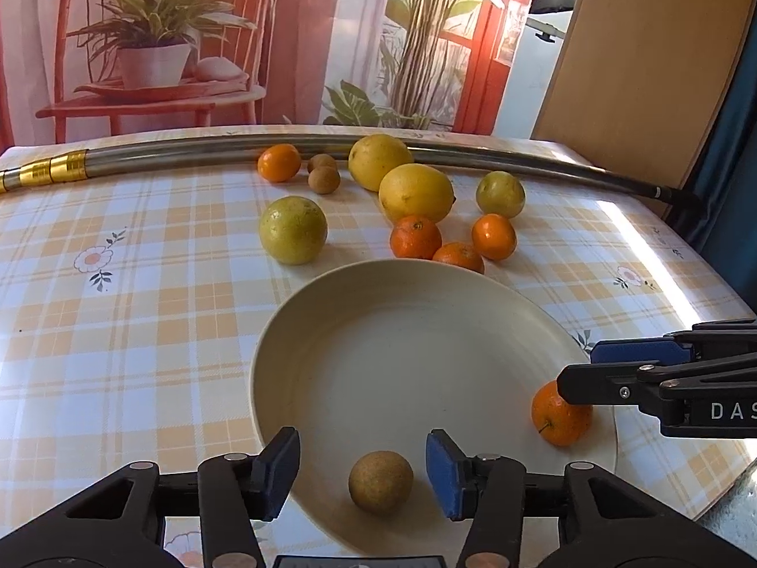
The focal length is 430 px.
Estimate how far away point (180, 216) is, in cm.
31.9
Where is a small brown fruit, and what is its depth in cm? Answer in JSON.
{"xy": [322, 158], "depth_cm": 37.5}
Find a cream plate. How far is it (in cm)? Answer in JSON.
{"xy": [383, 353], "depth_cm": 24.8}
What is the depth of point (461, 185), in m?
0.43
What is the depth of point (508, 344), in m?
0.27
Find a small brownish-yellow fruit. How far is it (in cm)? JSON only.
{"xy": [383, 474], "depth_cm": 17.2}
